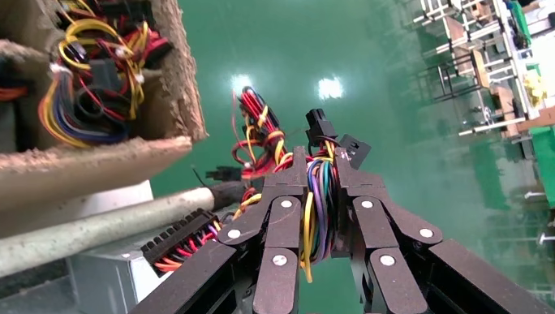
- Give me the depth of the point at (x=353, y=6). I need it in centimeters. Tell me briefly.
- The point at (x=353, y=6) lies at roughly 253.0 cm from the camera.
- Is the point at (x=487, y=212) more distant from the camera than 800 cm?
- no
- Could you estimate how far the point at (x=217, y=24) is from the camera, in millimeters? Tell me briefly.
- From the viewpoint of this photo, the point at (x=217, y=24) is 1645 mm away.
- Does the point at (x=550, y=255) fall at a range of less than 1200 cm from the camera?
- yes
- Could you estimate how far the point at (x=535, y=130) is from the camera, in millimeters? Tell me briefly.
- The estimated depth of the point at (x=535, y=130) from the camera is 4100 mm.
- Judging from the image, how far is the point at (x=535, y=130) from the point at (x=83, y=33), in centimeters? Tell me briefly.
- Going straight from the point at (x=535, y=130) to the point at (x=83, y=33) covers 504.6 cm.
